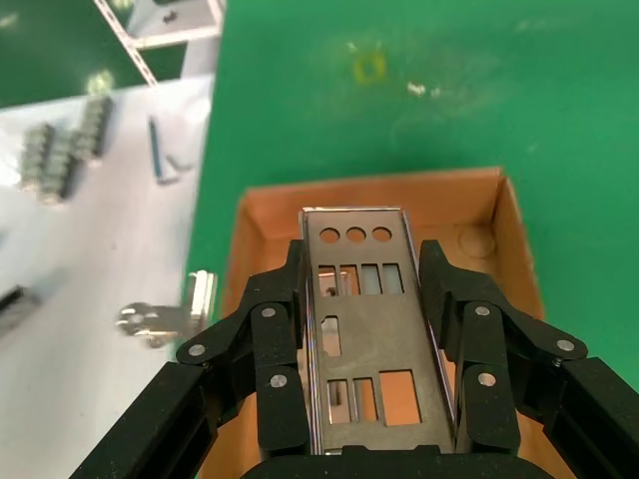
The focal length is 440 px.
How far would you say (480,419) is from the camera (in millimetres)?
84

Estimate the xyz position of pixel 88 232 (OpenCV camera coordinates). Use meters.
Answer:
(-0.289, -0.009, 0.553)

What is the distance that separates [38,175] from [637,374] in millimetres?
691

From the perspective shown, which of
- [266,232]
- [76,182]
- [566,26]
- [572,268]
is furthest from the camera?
[76,182]

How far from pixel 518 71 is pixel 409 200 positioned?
199 millimetres

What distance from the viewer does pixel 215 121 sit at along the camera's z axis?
437 mm

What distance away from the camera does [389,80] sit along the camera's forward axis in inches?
16.59

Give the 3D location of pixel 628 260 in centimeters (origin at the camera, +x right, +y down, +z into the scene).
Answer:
(21.4, 1.5, 29.0)

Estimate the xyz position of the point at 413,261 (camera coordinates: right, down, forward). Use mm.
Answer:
(37, 9, 168)

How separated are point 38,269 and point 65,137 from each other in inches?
8.37

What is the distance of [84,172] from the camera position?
0.61 m

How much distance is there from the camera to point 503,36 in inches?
16.68

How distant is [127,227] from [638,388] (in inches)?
20.82

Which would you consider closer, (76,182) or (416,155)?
(416,155)

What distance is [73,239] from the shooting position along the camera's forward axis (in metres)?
0.55

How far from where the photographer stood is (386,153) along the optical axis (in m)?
0.38

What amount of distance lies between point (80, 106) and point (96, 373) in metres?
0.44

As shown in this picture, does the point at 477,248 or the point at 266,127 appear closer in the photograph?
the point at 477,248

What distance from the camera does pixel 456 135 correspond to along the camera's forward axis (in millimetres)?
373

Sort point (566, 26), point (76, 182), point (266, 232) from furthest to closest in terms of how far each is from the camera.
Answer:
point (76, 182)
point (566, 26)
point (266, 232)

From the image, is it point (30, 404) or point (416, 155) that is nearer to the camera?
point (416, 155)

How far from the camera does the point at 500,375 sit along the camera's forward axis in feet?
0.30

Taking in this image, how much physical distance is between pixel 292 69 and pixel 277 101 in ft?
0.15
